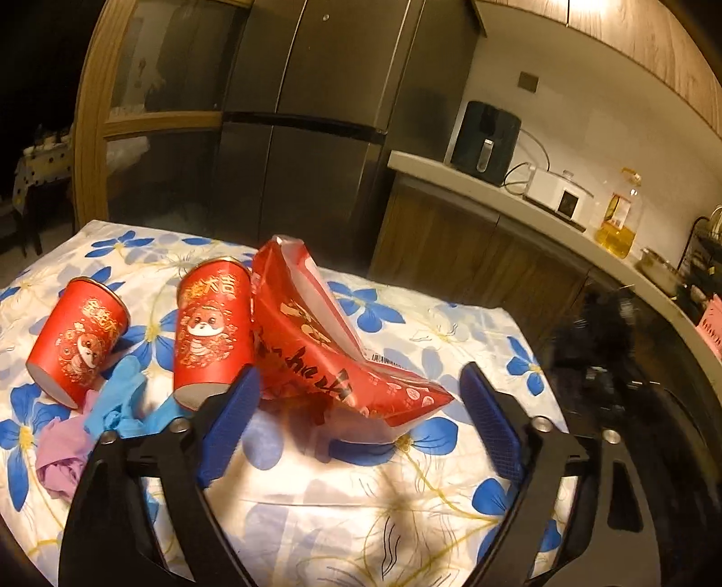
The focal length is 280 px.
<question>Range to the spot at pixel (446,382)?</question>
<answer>It's about 25.1 centimeters away.</answer>
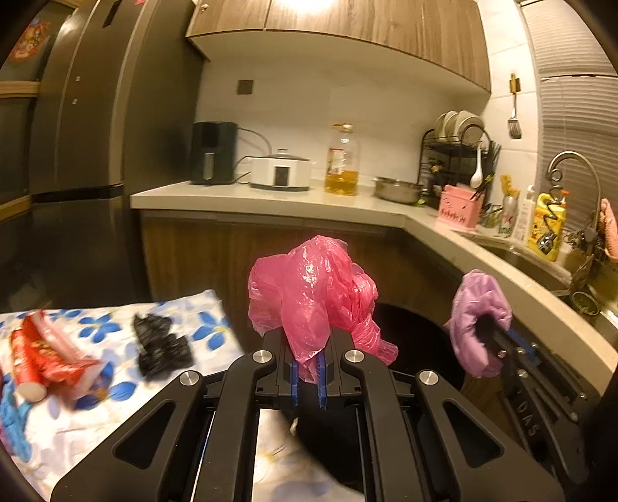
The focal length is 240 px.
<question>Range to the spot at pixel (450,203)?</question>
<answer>It's about 71.4 centimeters away.</answer>
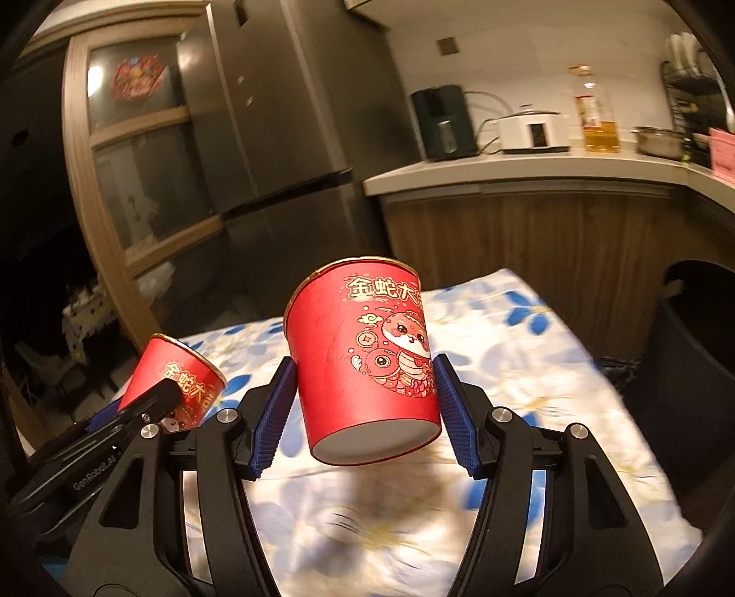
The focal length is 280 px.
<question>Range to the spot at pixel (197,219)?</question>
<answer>It's about 114.3 centimeters away.</answer>
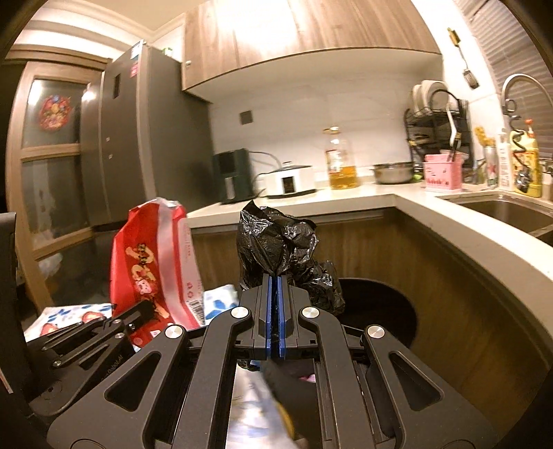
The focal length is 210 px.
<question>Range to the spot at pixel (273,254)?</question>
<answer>It's about 12.5 centimeters away.</answer>
